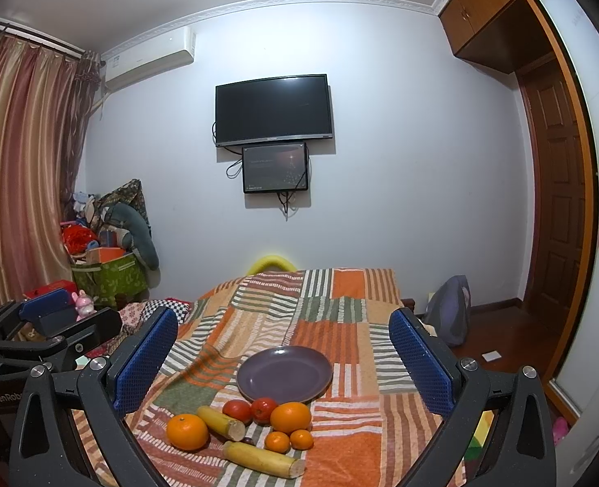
[request] Along the viewing direction, how far away is the empty purple plate at (283, 374)? (Unit: centimeters) Format: JSON
[reply] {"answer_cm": 47}
[request] Please determine how far apart the table at (349, 292) and the spot at (339, 119) are. (Unit: centimeters) Format: JSON
[reply] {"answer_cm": 113}
[request] Ranking the bag at (451, 308) and the table at (349, 292) by distance from the camera, which comes out farther? Format: JSON
[reply] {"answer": "bag"}
[request] Looking at this photo, what's the depth of the spot at (285, 205)? (Unit: centimeters) Format: JSON
[reply] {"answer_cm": 155}
